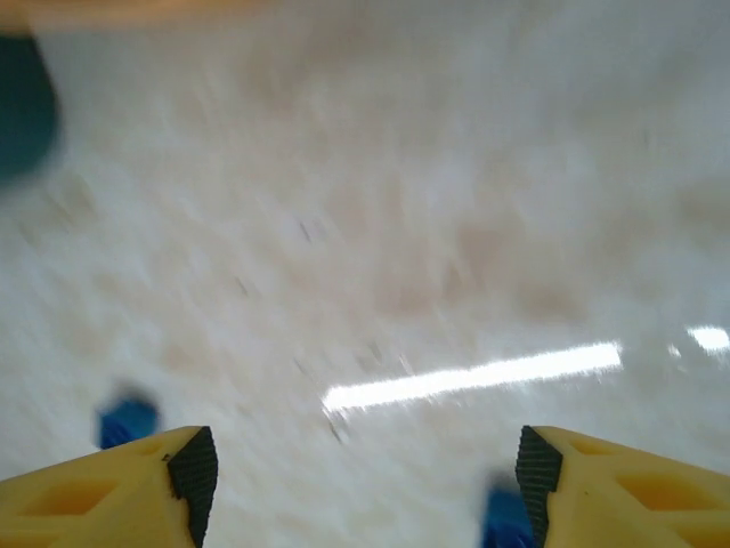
Does the blue lego at column 130, row 419 appear on the left or right relative to the tool tip?
Left.
Distance the end effector must still advance to draw level with the blue lego at column 130, row 419?
Approx. 0.150 metres.
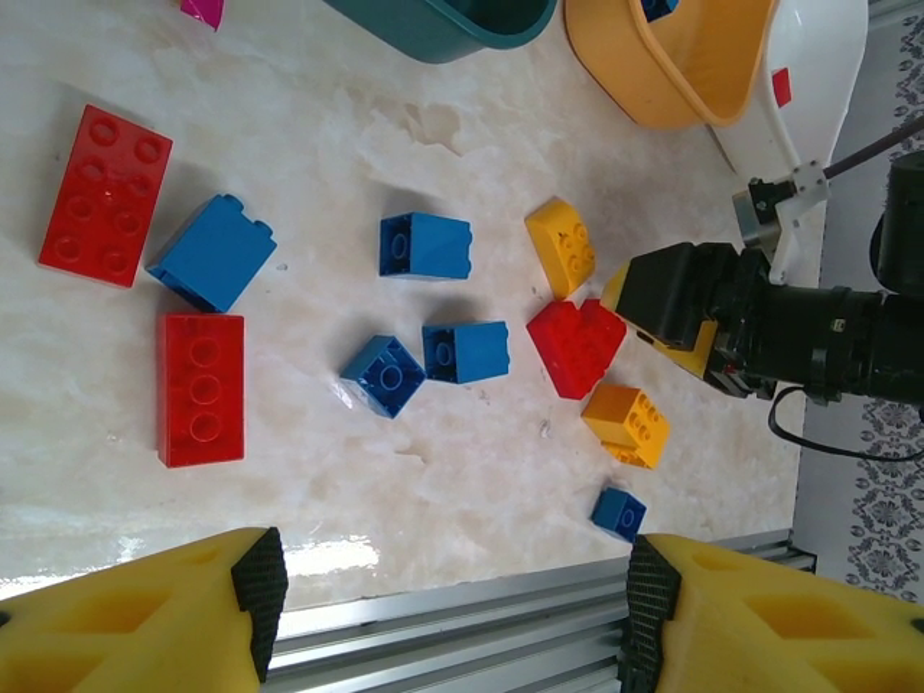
Does the yellow brick at column 556, row 227 appear on the left or right relative to the tool tip?
Right.
Distance the end effector must still advance to draw level with the blue square brick at column 386, row 376?
Approx. 0.197 metres.
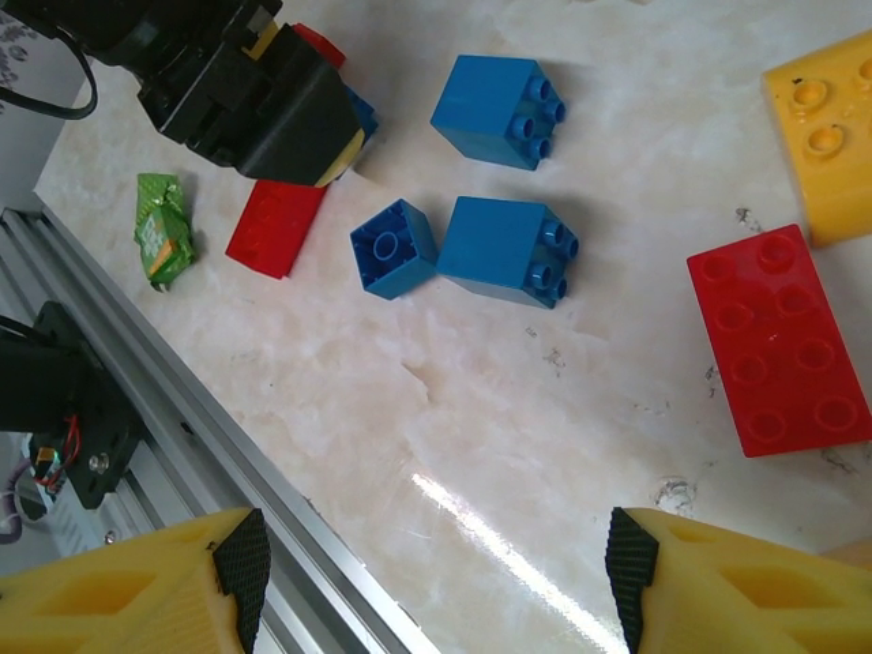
Does the red lego at column 792, row 387 appear on the left or right relative to the tool tip?
Right.
Distance the end effector must still advance to draw level with the blue lego at column 497, row 112?
Approx. 0.154 metres.
